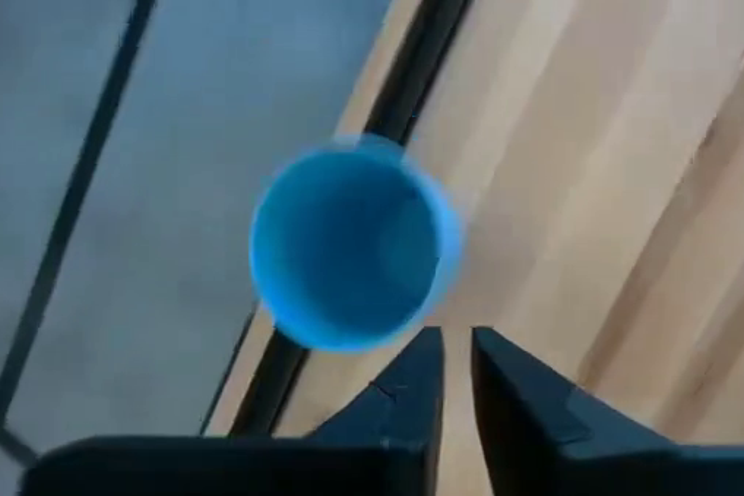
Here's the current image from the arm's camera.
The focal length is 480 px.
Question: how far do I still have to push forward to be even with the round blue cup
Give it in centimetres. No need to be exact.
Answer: 15

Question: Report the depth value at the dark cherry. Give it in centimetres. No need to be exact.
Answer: not in the image

